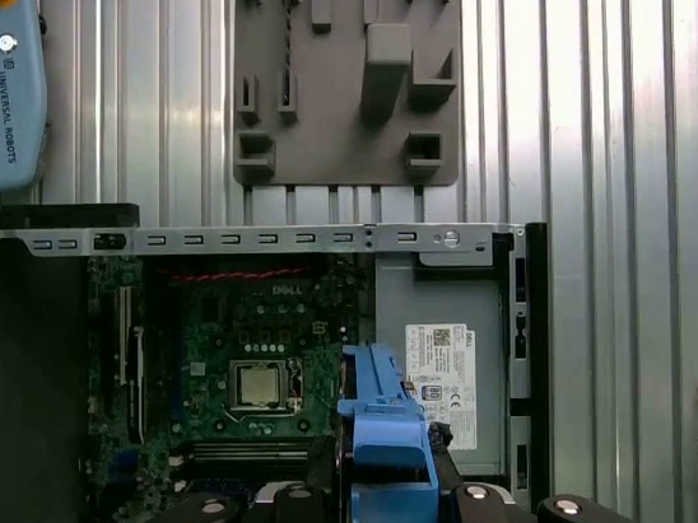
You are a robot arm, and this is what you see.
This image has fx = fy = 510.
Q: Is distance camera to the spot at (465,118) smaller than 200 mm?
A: No.
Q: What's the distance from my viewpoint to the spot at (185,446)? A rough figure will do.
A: 444 mm.
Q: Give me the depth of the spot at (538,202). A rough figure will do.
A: 466 mm.
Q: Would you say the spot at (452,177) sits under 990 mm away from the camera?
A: Yes.
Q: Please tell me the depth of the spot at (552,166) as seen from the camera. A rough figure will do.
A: 466 mm.
